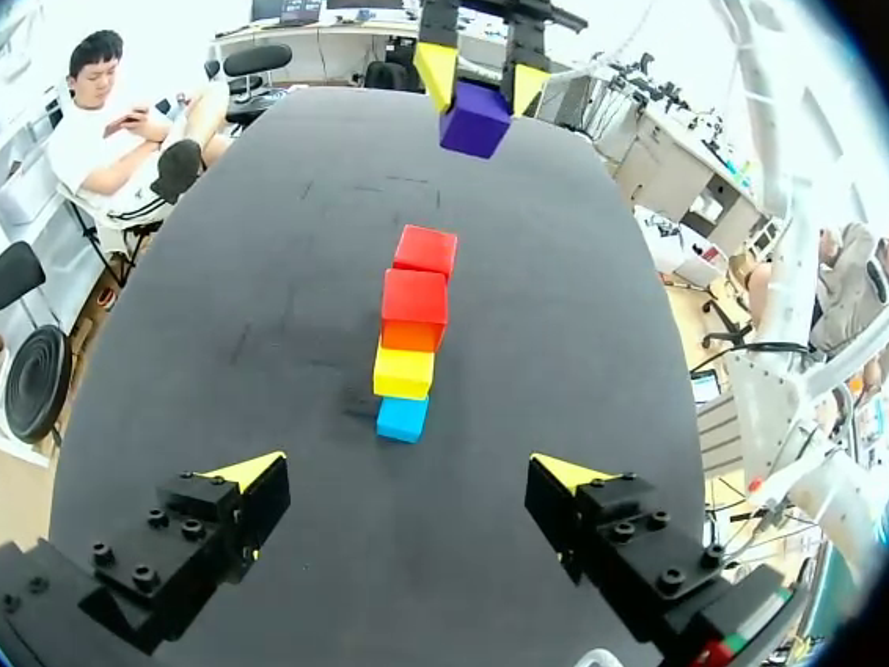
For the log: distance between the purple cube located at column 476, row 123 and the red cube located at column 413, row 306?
103 millimeters
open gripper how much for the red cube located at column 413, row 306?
32 millimeters
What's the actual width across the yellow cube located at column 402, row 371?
31 millimeters
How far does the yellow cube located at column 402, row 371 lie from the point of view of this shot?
171 millimeters
